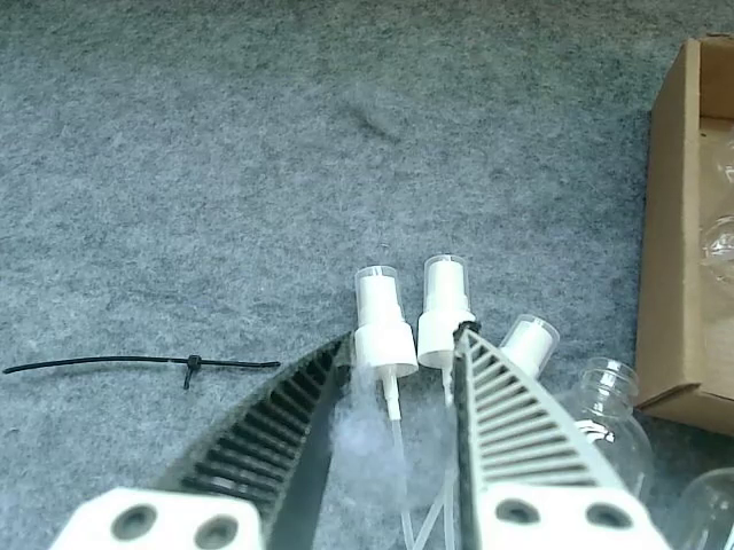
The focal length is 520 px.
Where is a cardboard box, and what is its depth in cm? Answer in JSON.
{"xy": [686, 308], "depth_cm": 16.4}
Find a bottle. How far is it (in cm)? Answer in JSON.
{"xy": [600, 400], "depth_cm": 17.1}
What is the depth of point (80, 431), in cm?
20.0
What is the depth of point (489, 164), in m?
0.240
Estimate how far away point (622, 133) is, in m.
0.243
